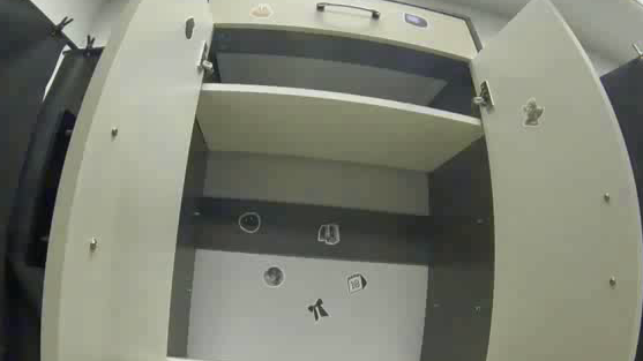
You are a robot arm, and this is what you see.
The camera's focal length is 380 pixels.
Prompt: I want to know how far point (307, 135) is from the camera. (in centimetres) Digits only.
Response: 71.7

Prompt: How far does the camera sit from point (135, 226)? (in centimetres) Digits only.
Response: 31.0

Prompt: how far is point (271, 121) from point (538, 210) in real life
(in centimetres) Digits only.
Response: 46.9

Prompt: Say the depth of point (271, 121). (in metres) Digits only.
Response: 0.665

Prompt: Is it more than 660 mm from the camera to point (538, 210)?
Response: no

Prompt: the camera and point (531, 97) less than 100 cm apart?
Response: yes

